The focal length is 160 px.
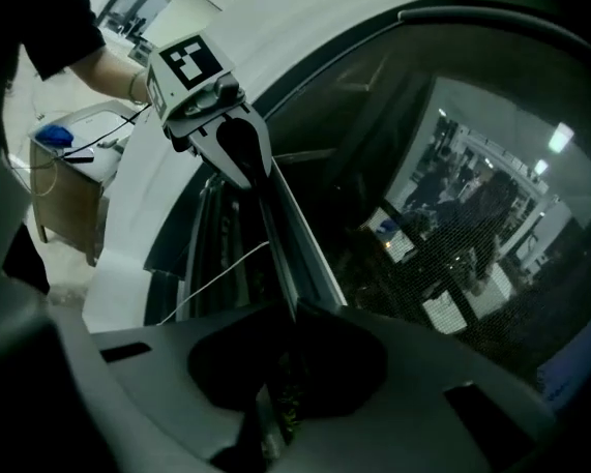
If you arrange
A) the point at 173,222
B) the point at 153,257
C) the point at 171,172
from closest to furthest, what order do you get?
the point at 171,172 → the point at 173,222 → the point at 153,257

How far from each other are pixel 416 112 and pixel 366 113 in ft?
0.76

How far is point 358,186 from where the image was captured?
57.4 centimetres

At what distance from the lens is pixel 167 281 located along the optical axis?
2.164ft

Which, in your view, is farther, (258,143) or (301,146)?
(301,146)

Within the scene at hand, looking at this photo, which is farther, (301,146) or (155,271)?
(155,271)

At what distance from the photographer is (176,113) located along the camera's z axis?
111 millimetres

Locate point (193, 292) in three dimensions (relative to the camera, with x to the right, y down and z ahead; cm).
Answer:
(-15.1, 8.6, 20.4)

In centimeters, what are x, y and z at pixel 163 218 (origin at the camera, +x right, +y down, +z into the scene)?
(-50.9, -5.8, 48.8)

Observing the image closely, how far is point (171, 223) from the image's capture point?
1.639 feet

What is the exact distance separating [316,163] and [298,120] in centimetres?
14.6

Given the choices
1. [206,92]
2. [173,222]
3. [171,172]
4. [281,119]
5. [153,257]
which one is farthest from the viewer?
[153,257]

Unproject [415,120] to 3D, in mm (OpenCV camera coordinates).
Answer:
(446, -410, 400)

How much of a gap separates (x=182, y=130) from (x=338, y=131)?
0.42 metres

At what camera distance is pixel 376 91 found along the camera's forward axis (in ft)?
1.03

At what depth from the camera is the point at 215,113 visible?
0.451ft

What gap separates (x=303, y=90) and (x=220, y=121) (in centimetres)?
26.7

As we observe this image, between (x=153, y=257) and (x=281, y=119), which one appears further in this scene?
(x=153, y=257)

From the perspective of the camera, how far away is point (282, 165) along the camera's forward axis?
429 millimetres

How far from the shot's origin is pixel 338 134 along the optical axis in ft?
1.30

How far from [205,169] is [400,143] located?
68.6cm

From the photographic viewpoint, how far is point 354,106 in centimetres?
34.0

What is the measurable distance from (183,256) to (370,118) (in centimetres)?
91.5
